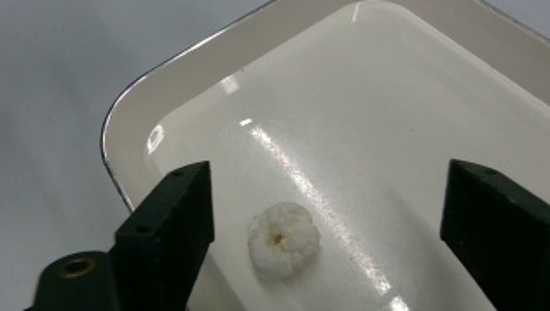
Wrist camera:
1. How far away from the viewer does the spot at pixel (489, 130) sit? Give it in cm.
13.5 cm
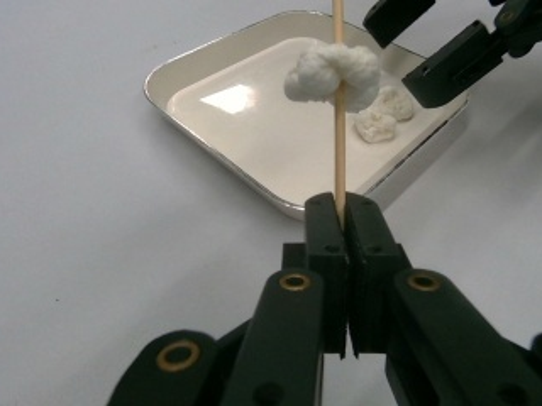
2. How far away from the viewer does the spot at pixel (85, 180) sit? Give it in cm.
19.4 cm
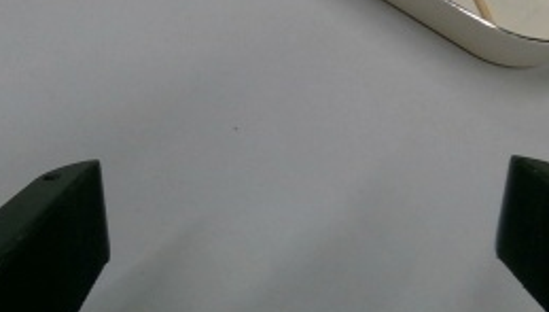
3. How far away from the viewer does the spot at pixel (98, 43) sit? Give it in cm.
16.7 cm
